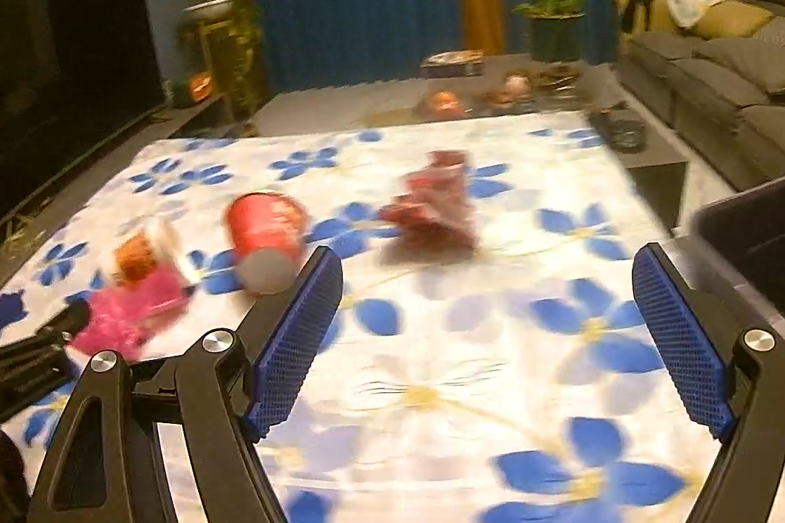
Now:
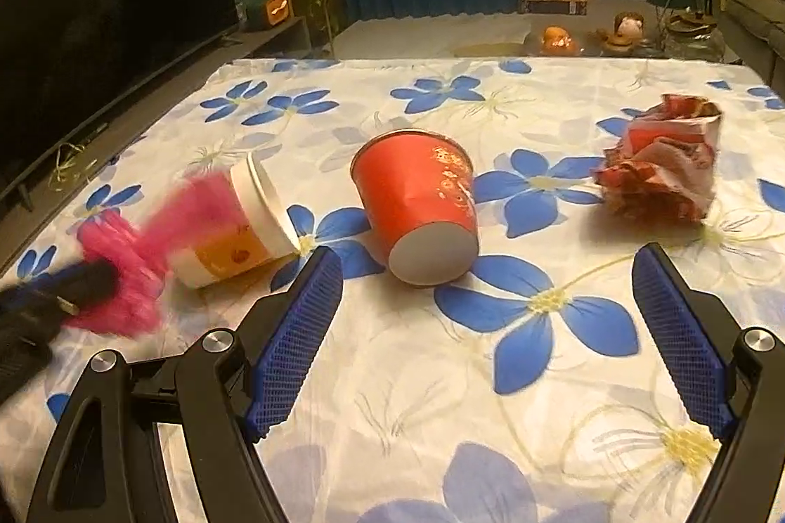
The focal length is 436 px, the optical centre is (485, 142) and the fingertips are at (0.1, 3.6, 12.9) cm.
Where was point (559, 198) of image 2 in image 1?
[371, 235]
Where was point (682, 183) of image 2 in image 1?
[442, 216]
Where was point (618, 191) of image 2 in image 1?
[406, 225]
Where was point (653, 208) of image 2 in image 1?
[432, 236]
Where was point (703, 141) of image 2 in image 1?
[455, 182]
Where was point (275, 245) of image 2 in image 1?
[181, 278]
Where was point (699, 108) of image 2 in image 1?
[451, 158]
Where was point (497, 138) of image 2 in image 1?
[340, 194]
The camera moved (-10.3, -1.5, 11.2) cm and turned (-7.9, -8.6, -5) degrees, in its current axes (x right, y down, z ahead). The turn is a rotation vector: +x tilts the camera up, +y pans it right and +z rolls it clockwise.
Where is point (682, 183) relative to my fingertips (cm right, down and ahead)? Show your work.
Match in image 1: (442, 216)
Lens distortion: too large to triangulate
Depth ≈ 24.0 cm
Right of the camera ≈ 11.7 cm
Down from the camera ≈ 2.5 cm
Offset = (right, down, depth) - fingertips = (11.7, 2.5, 24.0) - (0.1, 3.6, 12.9) = (11.6, -1.1, 11.1) cm
Would closing now pinch that exact spot? no
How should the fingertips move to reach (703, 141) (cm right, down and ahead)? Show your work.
Match in image 1: (455, 182)
Lens distortion: too large to triangulate
Depth ≈ 23.7 cm
Right of the camera ≈ 13.1 cm
Down from the camera ≈ 0.0 cm
Offset = (right, down, depth) - fingertips = (13.1, 0.0, 23.7) - (0.1, 3.6, 12.9) = (13.0, -3.6, 10.8) cm
Would closing now pinch that exact spot? no
